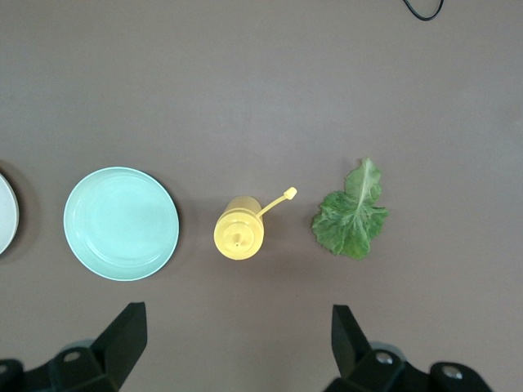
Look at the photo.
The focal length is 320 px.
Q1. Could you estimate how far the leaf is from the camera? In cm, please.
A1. About 53.8 centimeters

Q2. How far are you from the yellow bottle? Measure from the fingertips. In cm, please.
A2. About 22.6 centimeters

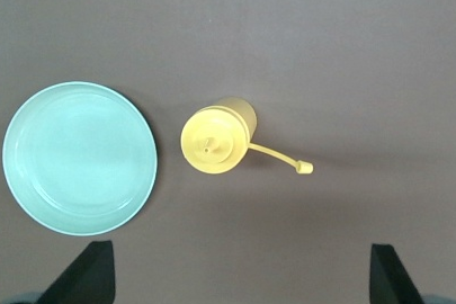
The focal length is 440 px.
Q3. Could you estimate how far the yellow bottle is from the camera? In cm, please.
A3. About 39.9 centimeters

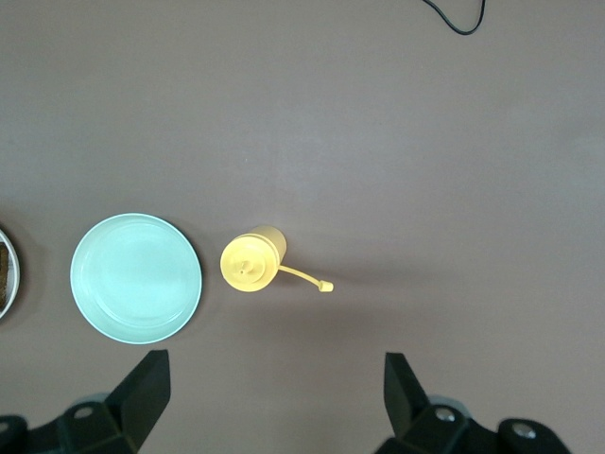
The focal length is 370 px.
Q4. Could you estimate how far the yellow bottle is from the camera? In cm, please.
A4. About 39.2 centimeters

